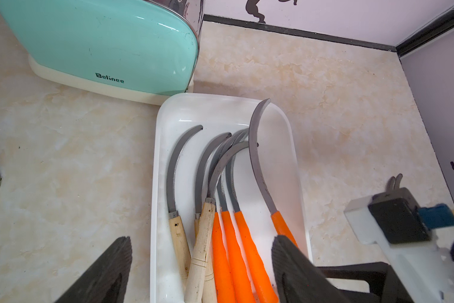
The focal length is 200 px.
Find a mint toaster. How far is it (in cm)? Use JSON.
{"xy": [109, 37], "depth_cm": 24.2}
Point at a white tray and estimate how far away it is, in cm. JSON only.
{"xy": [224, 113], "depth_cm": 39.0}
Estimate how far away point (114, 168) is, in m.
0.337
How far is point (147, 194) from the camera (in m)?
0.339
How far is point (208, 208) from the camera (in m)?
0.320
